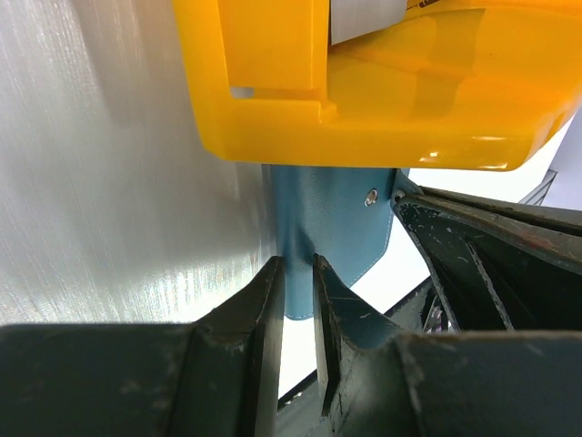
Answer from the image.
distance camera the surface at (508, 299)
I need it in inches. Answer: 4.9 in
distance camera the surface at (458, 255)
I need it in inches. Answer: 5.5 in
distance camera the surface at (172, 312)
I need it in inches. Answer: 5.2 in
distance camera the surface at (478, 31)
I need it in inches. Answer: 4.2 in
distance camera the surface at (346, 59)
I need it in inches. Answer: 4.0 in
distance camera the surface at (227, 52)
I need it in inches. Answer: 2.6 in
